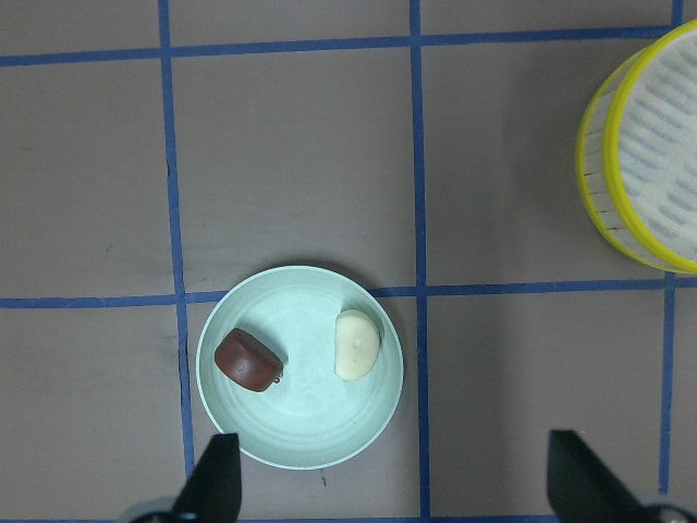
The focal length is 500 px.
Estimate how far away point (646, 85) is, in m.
0.436
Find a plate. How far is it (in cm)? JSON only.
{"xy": [305, 430], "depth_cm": 51.2}
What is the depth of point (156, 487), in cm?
52.8
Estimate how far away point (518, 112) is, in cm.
48.6
